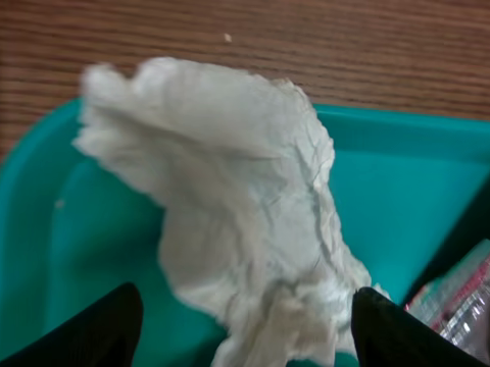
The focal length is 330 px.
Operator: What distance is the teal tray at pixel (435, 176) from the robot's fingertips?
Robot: about 10.2 cm
